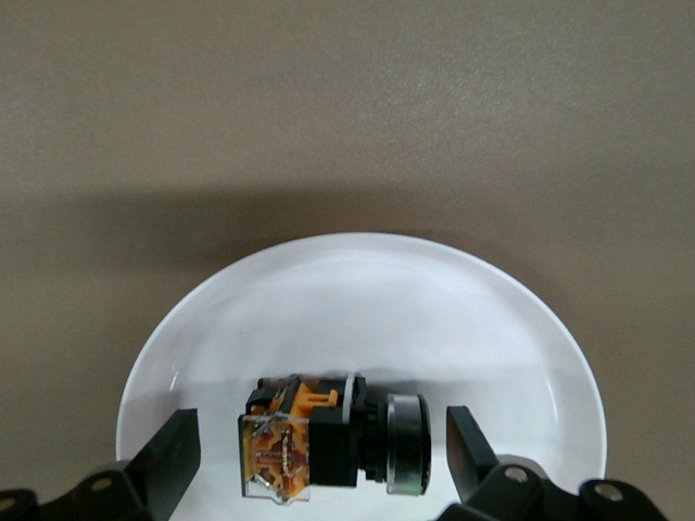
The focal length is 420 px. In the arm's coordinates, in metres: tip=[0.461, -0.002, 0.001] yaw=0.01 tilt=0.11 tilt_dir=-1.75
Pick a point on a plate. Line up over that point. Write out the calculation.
Plate: at (414, 314)
Going straight down, the gripper lands at: (322, 415)
Gap right in the picture ≈ 0.036 m
Gap up in the picture ≈ 0.039 m
Picture right, in the arm's axes = (cos(yaw), sin(yaw)) = (cos(0.01), sin(0.01)) = (1.000, 0.010)
Picture up, in the arm's axes = (-sin(yaw), cos(yaw)) = (-0.010, 1.000)
Move = gap right · picture right + gap up · picture up = 0.036 · (1.000, 0.010) + 0.039 · (-0.010, 1.000) = (0.036, 0.039) m
Goal = tip + move = (0.461, -0.002) + (0.036, 0.039) = (0.497, 0.037) m
Length of the move = √(0.036² + 0.039²) = 0.053 m
Lined up to begin with (within 0.02 m)? 0.053 ≥ 0.02, so no
